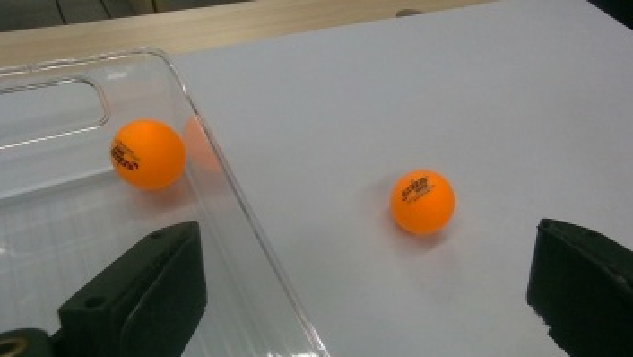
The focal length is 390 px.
The width of the table ball at (424,203) is 0.038 meters.
